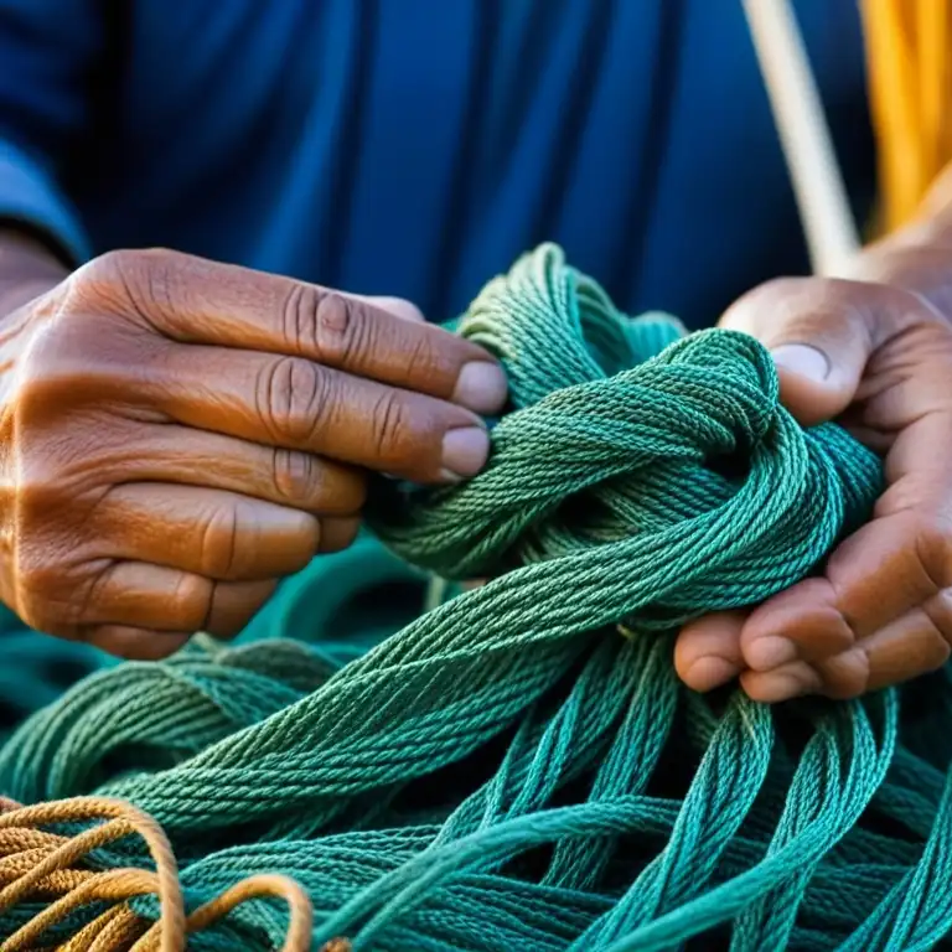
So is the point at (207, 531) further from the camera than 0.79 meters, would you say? no
